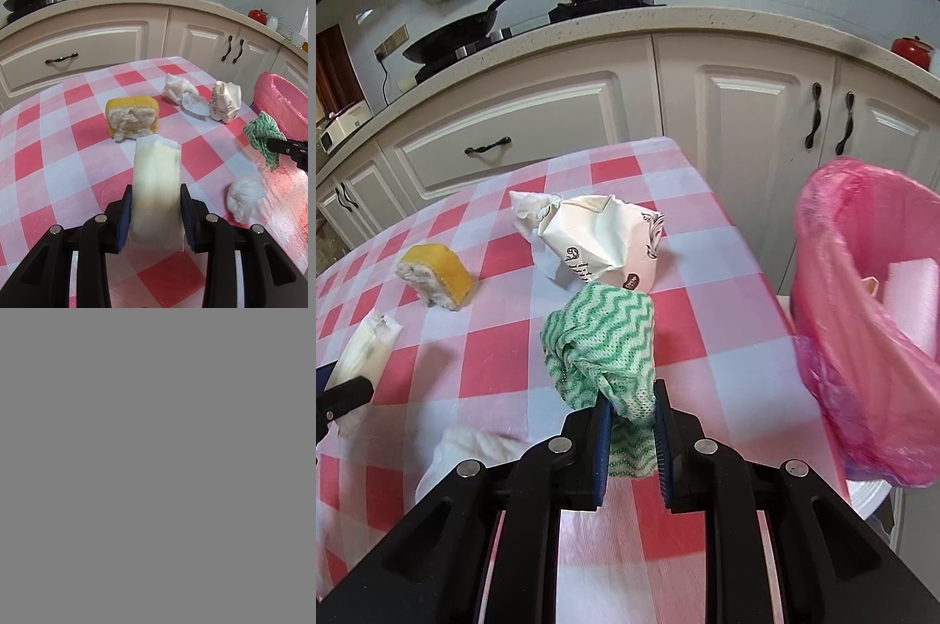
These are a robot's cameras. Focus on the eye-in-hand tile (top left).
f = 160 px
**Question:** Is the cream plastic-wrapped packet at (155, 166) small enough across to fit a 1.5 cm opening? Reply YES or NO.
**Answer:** NO

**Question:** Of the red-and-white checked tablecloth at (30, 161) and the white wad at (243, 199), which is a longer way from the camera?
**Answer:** red-and-white checked tablecloth

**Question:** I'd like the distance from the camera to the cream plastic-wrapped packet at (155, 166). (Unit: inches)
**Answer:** 4.6

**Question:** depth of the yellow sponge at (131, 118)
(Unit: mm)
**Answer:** 177

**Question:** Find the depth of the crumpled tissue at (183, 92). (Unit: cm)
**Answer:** 24.4

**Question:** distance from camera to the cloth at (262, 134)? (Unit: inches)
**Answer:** 6.8

